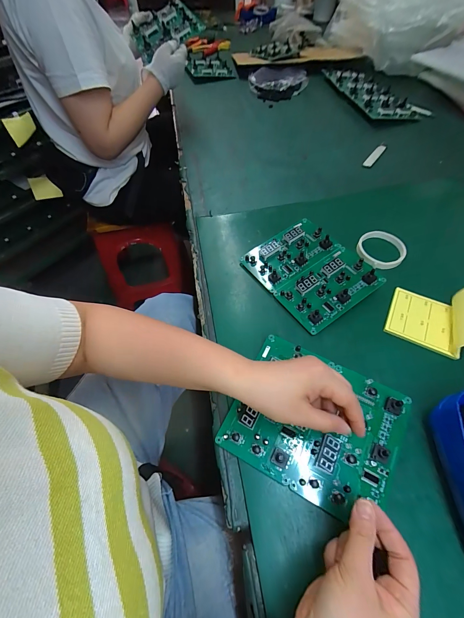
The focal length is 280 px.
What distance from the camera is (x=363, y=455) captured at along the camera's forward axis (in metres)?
0.338

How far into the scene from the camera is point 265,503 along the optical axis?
328 millimetres

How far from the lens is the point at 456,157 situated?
2.520 feet

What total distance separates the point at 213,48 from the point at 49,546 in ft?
6.058

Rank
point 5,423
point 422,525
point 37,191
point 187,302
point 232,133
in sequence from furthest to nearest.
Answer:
point 37,191 → point 232,133 → point 187,302 → point 422,525 → point 5,423

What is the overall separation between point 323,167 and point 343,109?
0.415m

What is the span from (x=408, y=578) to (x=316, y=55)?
1695 mm

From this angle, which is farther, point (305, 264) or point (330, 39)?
point (330, 39)

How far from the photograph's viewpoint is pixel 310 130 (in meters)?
0.808

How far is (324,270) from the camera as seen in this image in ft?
1.626

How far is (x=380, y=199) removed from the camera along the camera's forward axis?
2.103 feet

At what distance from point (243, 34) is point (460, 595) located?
7.573ft

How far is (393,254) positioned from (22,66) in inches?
35.86

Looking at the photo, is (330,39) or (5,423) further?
(330,39)

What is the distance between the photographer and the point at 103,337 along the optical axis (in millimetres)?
313

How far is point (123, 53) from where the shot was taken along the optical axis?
0.681 meters

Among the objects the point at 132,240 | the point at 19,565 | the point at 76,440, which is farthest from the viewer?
the point at 132,240

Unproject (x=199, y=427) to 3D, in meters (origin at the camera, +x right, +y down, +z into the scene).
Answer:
(-0.121, 0.444, 1.045)

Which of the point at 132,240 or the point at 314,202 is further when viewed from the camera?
the point at 132,240

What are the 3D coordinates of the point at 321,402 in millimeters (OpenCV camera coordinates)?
(99, 104, 312)

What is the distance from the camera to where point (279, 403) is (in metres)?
0.268

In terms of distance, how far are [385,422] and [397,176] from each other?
0.628 m

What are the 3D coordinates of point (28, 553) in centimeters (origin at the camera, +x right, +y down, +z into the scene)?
(-11.3, 13.6, 15.5)
